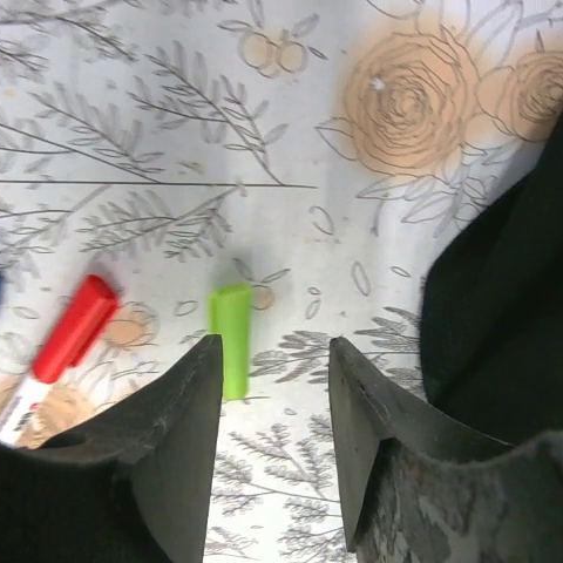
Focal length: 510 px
- If the arm picks up objects in order from the right of the image to the left, which does it grab first, the lime-green pen cap near (x=230, y=299) or the red cap near (x=92, y=307)?
a: the red cap
b: the lime-green pen cap
- b: the lime-green pen cap
- Which side of the red cap near (x=92, y=307) would I tap, left or right as seen in the image, to move it closer to the lime-green pen cap near (x=230, y=299)?
a: left
b: right
- a: left
